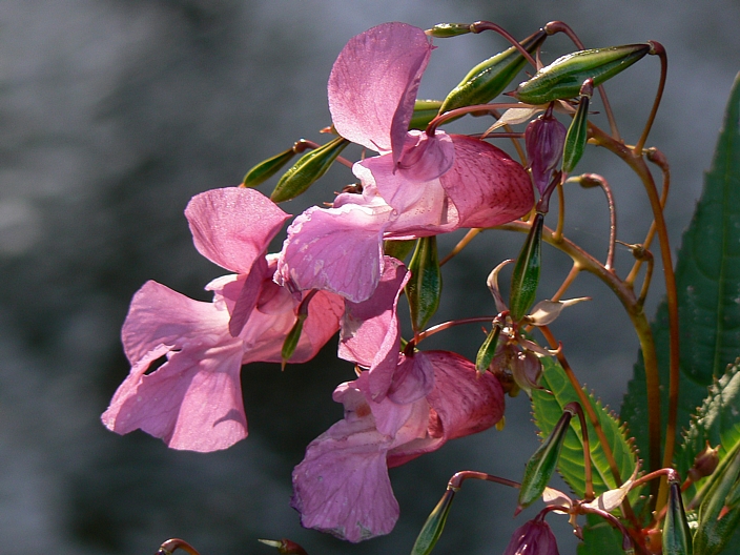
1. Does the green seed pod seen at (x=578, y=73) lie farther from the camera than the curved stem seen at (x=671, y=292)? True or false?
false
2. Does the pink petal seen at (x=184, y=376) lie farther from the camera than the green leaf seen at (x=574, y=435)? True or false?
false
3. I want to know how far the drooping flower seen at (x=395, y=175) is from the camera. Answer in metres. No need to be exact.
Close to 0.16 metres.
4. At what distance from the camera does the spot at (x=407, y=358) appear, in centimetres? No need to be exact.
17 centimetres.
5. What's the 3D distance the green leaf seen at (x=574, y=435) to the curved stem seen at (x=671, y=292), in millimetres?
It comes to 36 millimetres.
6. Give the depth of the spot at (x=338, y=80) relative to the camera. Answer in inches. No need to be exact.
The spot at (x=338, y=80) sits about 6 inches away.
